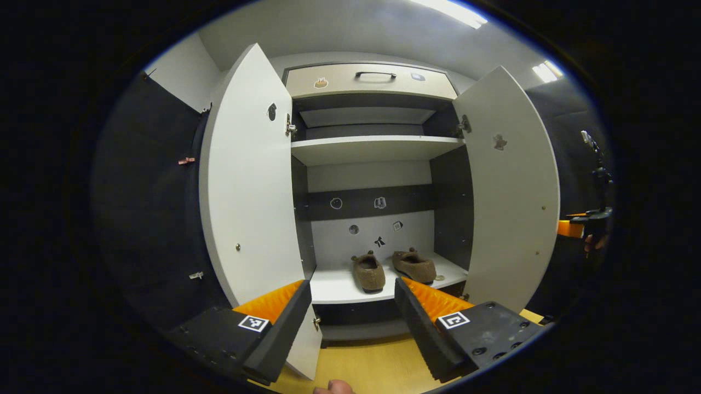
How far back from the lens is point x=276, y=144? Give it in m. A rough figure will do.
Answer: 0.30 m
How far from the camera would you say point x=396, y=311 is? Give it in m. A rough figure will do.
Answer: 0.50 m
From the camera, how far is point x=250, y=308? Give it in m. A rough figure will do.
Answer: 0.08 m
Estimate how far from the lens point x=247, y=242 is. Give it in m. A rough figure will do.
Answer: 0.18 m
